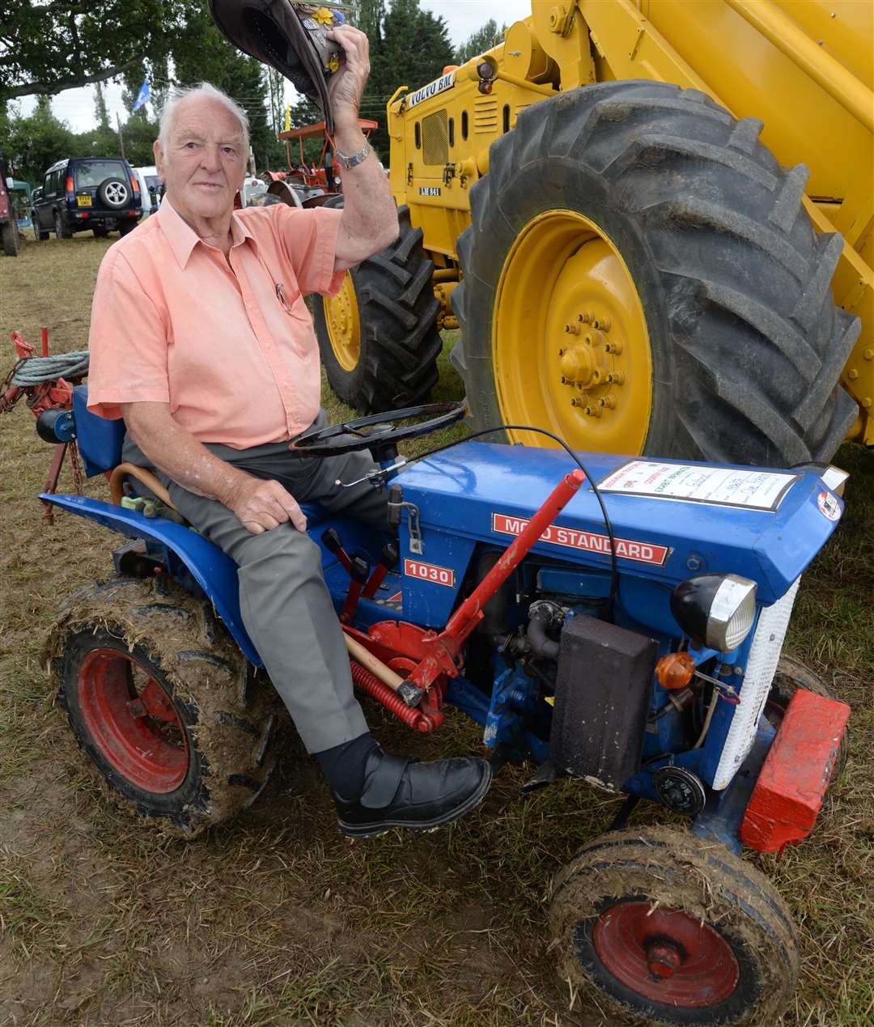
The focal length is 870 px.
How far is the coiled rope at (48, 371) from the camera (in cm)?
270.9
